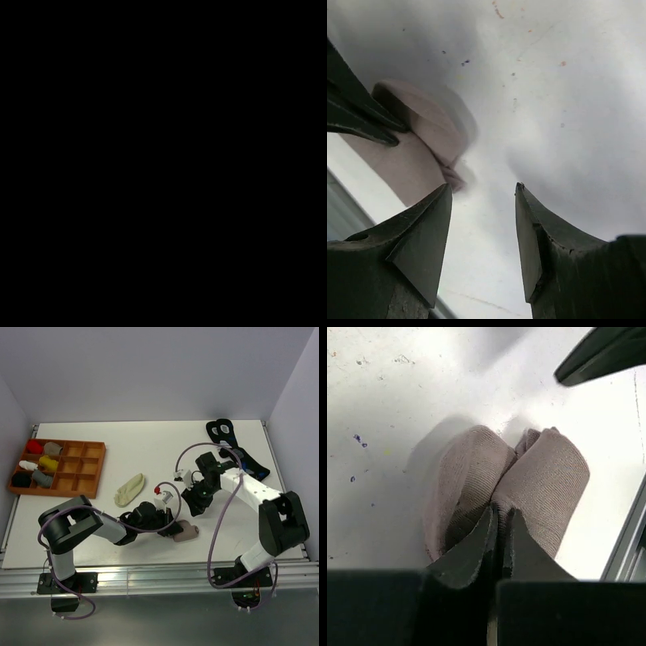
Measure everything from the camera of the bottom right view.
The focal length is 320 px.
From where the picture was taken, the taupe fabric @ <540, 479> is about 15.2 cm away.
Point <367, 440> has a depth from the camera of 13.8 cm.
Of the two, point <571, 366> and point <523, 568>, the farther is point <571, 366>.
Along the camera's viewing axis, point <440, 561> is 8.7 cm out.
From the lens, point <363, 364> is about 13.8 cm away.
Looking through the camera, point <549, 405> is about 20.9 cm away.
